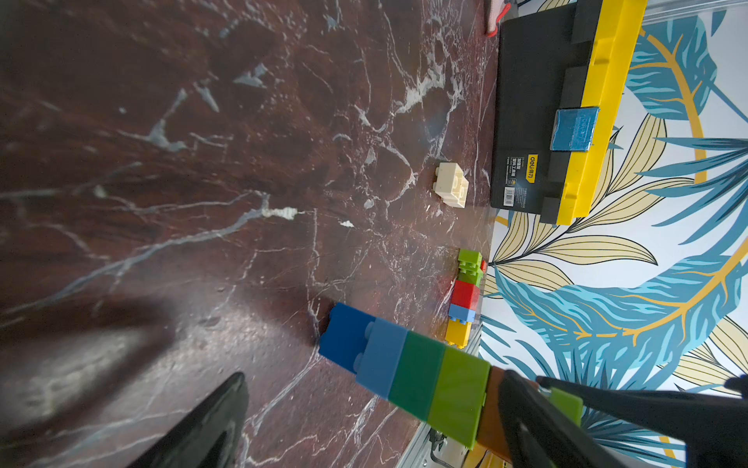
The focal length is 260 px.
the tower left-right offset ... 1.4 cm right
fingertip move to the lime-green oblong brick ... 7.3 cm right, 0.9 cm down and 0.1 cm back
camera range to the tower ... 12.3 cm
